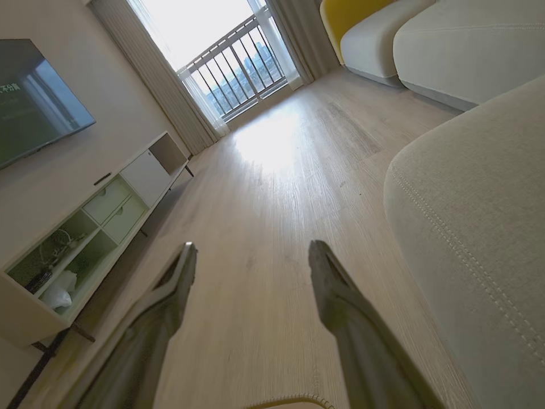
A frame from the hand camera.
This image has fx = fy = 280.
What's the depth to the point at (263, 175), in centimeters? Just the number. 174.6
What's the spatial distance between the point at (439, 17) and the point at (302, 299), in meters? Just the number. 1.102
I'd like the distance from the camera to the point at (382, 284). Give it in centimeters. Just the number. 71.2
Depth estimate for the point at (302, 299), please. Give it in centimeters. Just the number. 80.8
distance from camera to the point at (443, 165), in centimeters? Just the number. 37.4
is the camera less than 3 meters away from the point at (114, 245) Yes
